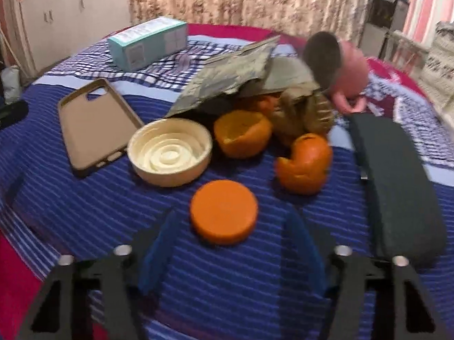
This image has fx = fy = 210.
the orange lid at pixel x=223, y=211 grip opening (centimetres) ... 4
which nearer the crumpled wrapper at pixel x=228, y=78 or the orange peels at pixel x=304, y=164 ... orange peels
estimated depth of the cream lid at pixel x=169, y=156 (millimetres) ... 156
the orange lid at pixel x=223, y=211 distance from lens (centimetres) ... 12
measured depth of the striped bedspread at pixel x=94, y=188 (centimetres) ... 13
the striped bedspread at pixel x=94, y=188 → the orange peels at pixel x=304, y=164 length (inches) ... 6
